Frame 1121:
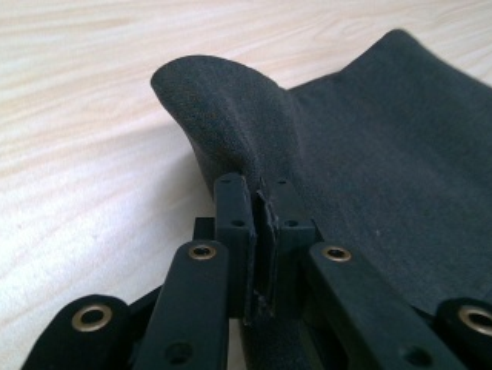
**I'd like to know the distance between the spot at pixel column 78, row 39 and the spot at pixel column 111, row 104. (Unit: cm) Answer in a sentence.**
The estimated distance from the spot at pixel column 111, row 104 to the spot at pixel column 78, row 39 is 5.4 centimetres.

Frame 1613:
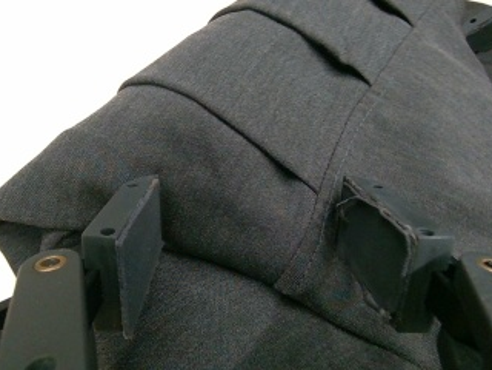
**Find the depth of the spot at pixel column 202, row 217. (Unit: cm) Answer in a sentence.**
The spot at pixel column 202, row 217 sits 10.4 centimetres from the camera.

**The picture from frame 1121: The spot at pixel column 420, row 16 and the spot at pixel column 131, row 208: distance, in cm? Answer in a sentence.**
The distance from the spot at pixel column 420, row 16 to the spot at pixel column 131, row 208 is 27.7 centimetres.

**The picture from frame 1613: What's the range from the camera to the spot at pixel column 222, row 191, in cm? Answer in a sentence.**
The distance from the camera to the spot at pixel column 222, row 191 is 10.4 centimetres.

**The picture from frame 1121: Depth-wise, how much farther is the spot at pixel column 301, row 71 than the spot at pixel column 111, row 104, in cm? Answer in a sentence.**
The spot at pixel column 301, row 71 sits deeper in the scene than the spot at pixel column 111, row 104, by 4.5 centimetres.

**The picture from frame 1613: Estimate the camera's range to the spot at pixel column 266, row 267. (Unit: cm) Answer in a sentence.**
The spot at pixel column 266, row 267 appears at a camera distance of 10.3 centimetres.

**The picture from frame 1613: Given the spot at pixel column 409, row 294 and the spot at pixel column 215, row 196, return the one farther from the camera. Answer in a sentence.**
Looking at the spot at pixel column 409, row 294 and the spot at pixel column 215, row 196, the one further back is the spot at pixel column 215, row 196.

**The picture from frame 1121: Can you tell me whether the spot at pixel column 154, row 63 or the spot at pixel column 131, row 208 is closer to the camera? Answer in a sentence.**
Comparing how far the spot at pixel column 154, row 63 and the spot at pixel column 131, row 208 are from the camera, the nearer is the spot at pixel column 131, row 208.

